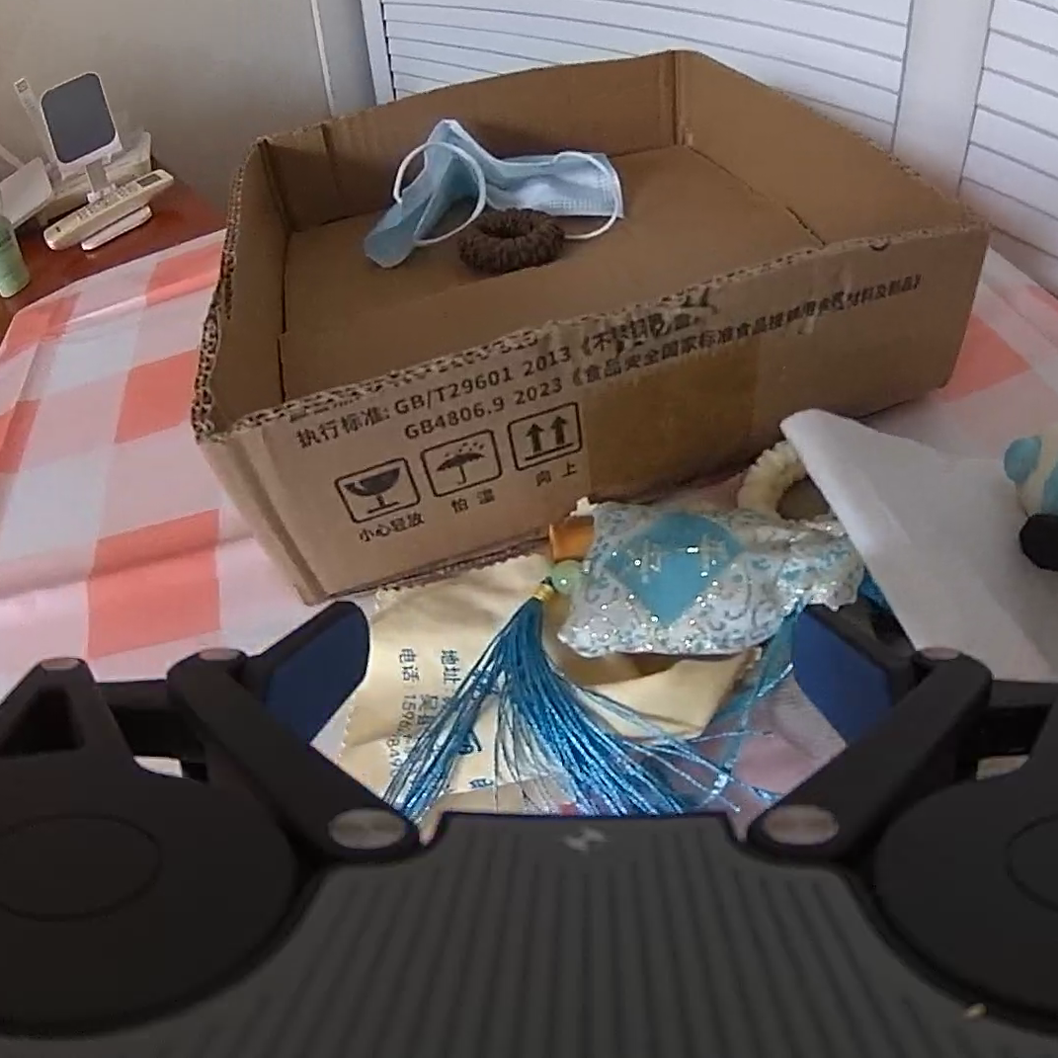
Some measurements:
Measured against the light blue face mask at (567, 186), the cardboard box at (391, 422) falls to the left in the image.
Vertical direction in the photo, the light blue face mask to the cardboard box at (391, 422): down.
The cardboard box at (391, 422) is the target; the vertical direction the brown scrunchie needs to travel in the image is down.
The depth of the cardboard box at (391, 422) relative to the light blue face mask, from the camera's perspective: closer.
